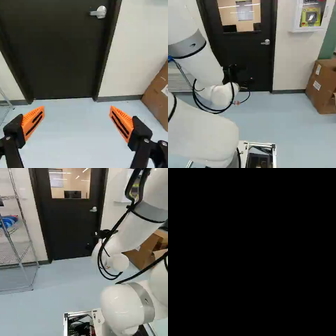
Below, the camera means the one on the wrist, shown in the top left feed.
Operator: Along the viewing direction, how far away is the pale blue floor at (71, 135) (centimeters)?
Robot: Roughly 90.5 centimeters.
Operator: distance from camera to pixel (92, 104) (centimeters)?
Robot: Somewhere near 127.9 centimeters.
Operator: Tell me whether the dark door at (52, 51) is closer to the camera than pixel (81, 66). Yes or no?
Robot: Yes
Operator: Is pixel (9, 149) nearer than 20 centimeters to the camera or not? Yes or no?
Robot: Yes
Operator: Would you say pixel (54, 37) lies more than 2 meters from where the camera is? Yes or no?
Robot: No
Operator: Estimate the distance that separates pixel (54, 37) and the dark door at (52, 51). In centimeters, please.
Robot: ~13.2 centimeters
